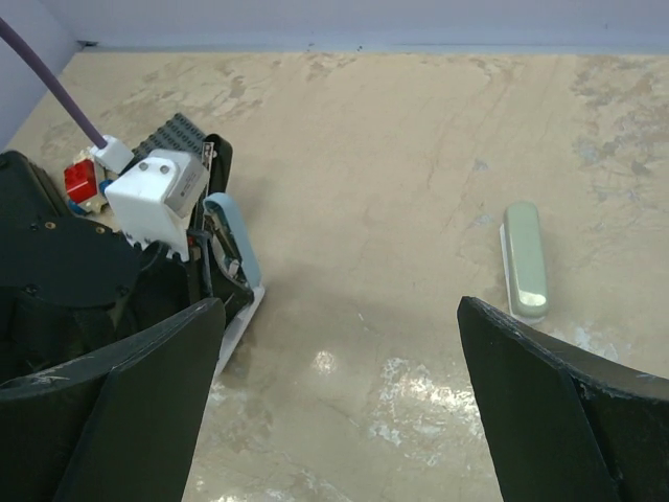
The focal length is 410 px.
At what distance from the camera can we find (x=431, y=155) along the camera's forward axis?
47.7 cm

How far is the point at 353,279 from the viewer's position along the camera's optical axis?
16.99 inches

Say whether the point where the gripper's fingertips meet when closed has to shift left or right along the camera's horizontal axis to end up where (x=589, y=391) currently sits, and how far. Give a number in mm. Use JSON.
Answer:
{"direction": "right", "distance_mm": 44}

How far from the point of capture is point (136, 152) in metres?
0.585

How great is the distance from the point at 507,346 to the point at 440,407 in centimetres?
27.8

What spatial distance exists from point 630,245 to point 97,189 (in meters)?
0.624

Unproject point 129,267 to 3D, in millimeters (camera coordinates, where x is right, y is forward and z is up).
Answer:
(-113, 215, -5)

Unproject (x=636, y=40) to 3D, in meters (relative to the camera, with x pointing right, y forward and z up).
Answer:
(0.347, 0.481, 0.257)

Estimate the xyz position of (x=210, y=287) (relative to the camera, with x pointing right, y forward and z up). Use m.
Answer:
(-0.108, 0.336, -0.024)

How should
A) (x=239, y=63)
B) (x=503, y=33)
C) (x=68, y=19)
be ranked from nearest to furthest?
(x=503, y=33), (x=239, y=63), (x=68, y=19)

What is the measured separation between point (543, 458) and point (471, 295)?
31.8 centimetres

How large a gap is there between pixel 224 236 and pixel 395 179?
0.697 ft

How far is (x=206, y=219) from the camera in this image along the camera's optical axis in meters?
0.348

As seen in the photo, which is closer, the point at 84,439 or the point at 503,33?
the point at 84,439

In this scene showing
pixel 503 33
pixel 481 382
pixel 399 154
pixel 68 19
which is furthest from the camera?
pixel 68 19

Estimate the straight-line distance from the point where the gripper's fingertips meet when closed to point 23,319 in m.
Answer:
0.158

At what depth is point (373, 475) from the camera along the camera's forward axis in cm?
34.7

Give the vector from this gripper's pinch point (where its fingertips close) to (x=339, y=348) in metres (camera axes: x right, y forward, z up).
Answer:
(-0.002, 0.253, -0.071)

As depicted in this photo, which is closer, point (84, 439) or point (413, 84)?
point (84, 439)

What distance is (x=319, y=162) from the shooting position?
511 millimetres

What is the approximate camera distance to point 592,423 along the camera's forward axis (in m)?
0.070

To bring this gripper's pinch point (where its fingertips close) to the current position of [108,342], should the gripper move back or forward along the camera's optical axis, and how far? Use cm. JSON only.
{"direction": "forward", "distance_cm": 7.5}

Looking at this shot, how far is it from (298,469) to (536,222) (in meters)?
0.304

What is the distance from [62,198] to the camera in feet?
1.945

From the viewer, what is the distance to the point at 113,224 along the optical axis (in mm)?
546

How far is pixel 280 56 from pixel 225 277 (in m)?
0.417

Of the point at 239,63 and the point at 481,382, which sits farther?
the point at 239,63
